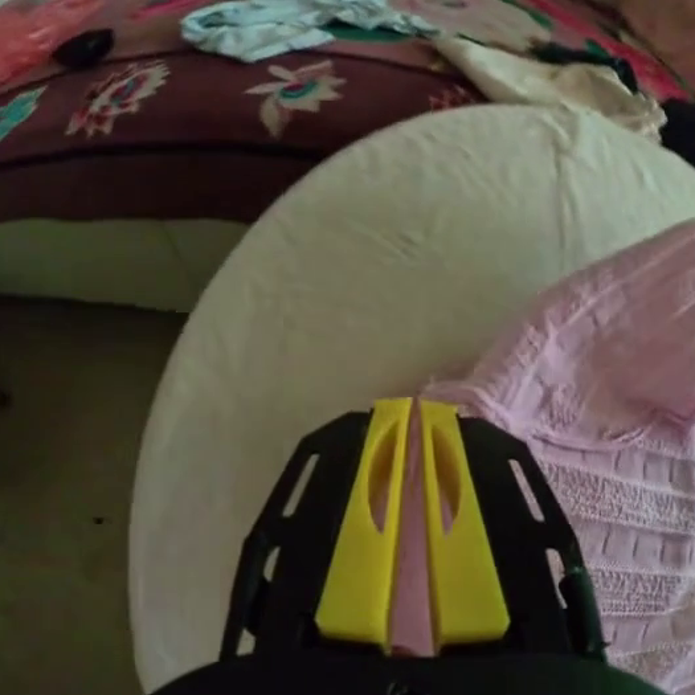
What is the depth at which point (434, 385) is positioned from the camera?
222mm

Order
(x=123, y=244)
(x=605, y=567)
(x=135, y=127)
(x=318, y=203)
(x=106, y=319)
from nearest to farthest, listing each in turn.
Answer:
(x=605, y=567), (x=318, y=203), (x=135, y=127), (x=123, y=244), (x=106, y=319)

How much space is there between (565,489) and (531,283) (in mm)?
158

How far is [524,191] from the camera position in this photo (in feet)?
1.016

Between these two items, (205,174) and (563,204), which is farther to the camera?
(205,174)

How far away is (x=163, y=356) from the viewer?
99.1 centimetres

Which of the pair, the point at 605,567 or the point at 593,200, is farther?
the point at 593,200

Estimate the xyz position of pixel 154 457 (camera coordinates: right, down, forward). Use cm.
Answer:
(-11.5, 5.9, 19.8)

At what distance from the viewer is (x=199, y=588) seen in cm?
17.2

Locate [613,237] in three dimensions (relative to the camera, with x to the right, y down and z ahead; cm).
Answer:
(25.6, -12.1, 30.2)

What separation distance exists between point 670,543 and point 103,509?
117.5 cm

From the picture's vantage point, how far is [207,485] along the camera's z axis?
195mm

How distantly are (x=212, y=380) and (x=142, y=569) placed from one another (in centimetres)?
11.9

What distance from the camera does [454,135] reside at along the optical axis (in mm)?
331

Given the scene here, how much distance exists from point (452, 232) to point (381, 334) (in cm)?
10.8

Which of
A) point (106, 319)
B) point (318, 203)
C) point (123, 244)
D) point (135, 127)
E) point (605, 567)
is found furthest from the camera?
point (106, 319)

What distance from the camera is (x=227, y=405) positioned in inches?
8.43

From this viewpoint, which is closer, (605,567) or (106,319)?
(605,567)

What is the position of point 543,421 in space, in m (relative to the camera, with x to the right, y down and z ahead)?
(0.125, 0.045, 0.212)

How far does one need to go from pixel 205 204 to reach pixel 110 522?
860 mm

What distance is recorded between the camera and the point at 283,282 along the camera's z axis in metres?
0.249

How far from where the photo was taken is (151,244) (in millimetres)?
598

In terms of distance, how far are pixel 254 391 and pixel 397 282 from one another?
0.390 feet
